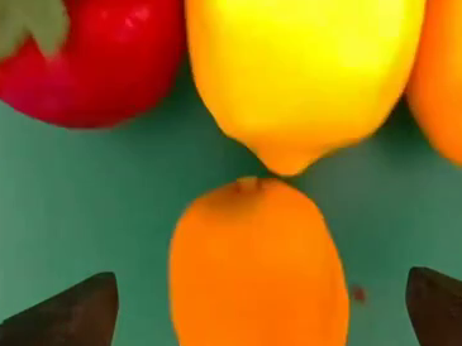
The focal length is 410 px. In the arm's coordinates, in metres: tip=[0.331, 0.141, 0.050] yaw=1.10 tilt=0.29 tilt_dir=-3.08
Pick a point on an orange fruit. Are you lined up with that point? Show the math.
Orange fruit: at (257, 297)
Where the gripper would land: (257, 284)
Offset right in the picture ≈ 0.000 m
Offset up in the picture ≈ -0.004 m
Picture right, in the arm's axes = (cos(yaw), sin(yaw)) = (cos(1.10), sin(1.10)) = (0.454, 0.891)
Picture up, in the arm's axes = (-sin(yaw), cos(yaw)) = (-0.891, 0.454)
Move = offset right × picture right + offset up × picture up = 0.000 × (0.454, 0.891) + (-0.004) × (-0.891, 0.454) = (0.004, -0.002) m
New position = tip + move = (0.331, 0.141) + (0.004, -0.002) = (0.335, 0.139) m
Distance to move = √(0.004² + (-0.002)²) = 0.004 m
Lined up (within 0.02 m)? 0.004 < 0.02, so yes
